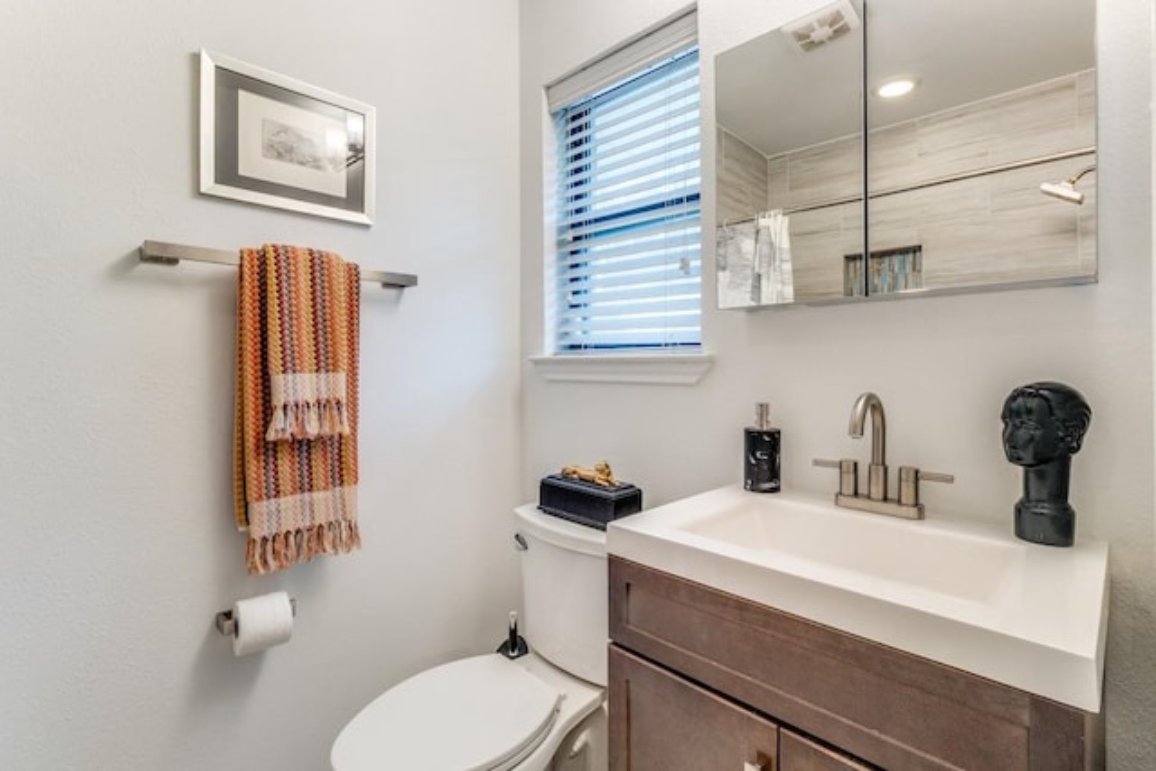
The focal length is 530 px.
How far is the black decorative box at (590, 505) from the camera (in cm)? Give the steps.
Opposite edges: (538, 495), (642, 509)
Physical size ≈ 25.3 cm
Apparent size = √((642 - 538)² + (509 - 495)²) = 105 px
Depth = focal length · physical size / apparent size = 530 · 25.3 / 105 = 127.7 cm
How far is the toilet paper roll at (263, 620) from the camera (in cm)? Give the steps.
Opposite edges: (263, 594), (263, 650)
Physical size ≈ 12.1 cm
Apparent size = 650 - 594 = 56 px
Depth = focal length · physical size / apparent size = 530 · 12.1 / 56 = 114.5 cm
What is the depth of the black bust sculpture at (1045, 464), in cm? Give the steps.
Opposite edges: (1048, 380), (1026, 542)
Physical size ≈ 24.8 cm
Apparent size = √((1048 - 1026)² + (542 - 380)²) = 163 px
Depth = focal length · physical size / apparent size = 530 · 24.8 / 163 = 80.6 cm
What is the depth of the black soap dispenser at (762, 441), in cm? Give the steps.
Opposite edges: (762, 401), (762, 493)
Physical size ≈ 19.8 cm
Apparent size = 493 - 401 = 92 px
Depth = focal length · physical size / apparent size = 530 · 19.8 / 92 = 114.1 cm
